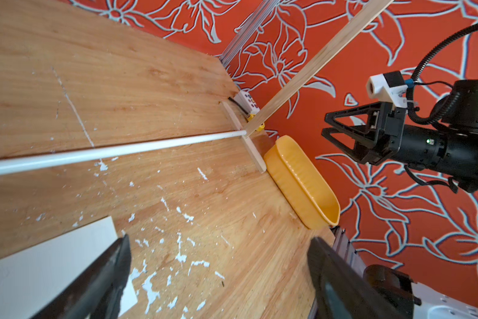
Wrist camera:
Input: Is the card @ [20, 270] left or right of the gripper, and by how much?
A) left: 7.0 inches
B) right: 7.0 inches
Output: A
Input: Suppose you drive the end effector forward by 2.4 inches. Would you still come up short of the card @ [20, 270]?
A) Yes
B) No
Output: B
Input: In the wrist-mounted camera's picture, how far above or below the tool's aim does the card @ [20, 270] appear?
A) up: 3.8 inches
B) down: 3.8 inches
Output: B
